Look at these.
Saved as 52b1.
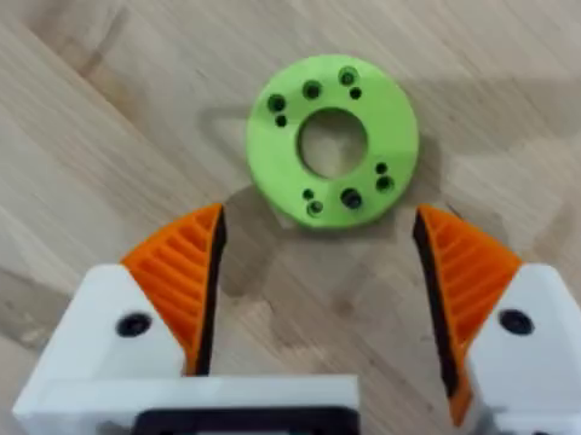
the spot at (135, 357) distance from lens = 14.2 centimetres
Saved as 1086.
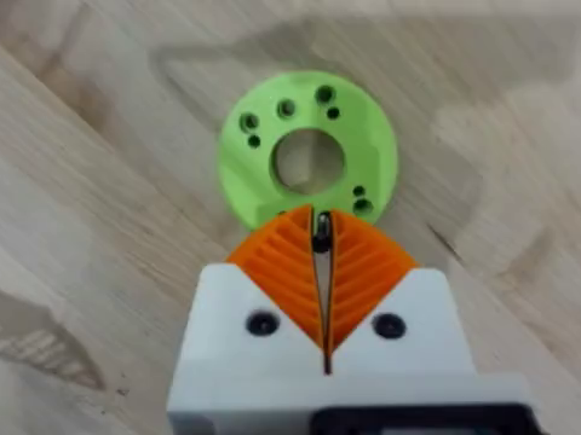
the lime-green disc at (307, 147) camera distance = 22.9 centimetres
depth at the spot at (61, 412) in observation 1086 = 29.0 centimetres
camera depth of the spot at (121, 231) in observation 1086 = 25.0 centimetres
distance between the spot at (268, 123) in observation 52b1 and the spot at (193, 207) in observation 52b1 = 6.9 centimetres
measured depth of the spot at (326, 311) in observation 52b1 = 26.0 centimetres
